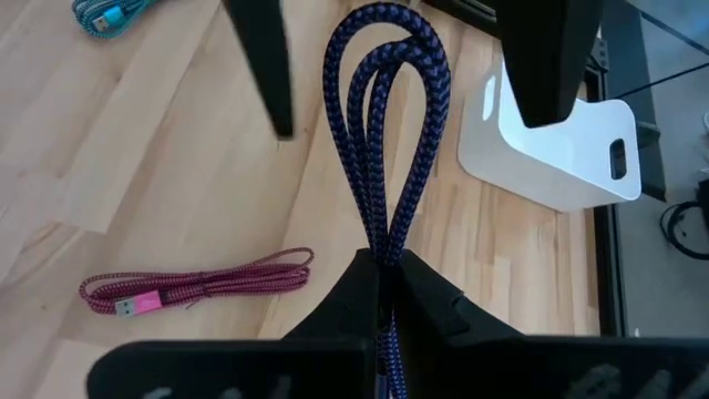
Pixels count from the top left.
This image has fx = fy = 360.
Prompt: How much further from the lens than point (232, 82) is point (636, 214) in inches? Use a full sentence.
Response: The distance from the camera to point (636, 214) exceeds that to point (232, 82) by 56.2 in.

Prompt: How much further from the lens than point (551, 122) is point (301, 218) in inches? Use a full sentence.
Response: The distance from the camera to point (301, 218) exceeds that to point (551, 122) by 10.2 in.

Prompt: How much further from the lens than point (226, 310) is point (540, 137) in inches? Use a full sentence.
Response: The distance from the camera to point (540, 137) exceeds that to point (226, 310) by 7.5 in.

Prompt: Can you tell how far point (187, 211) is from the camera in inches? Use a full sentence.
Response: The estimated depth of point (187, 211) from the camera is 12.3 in.

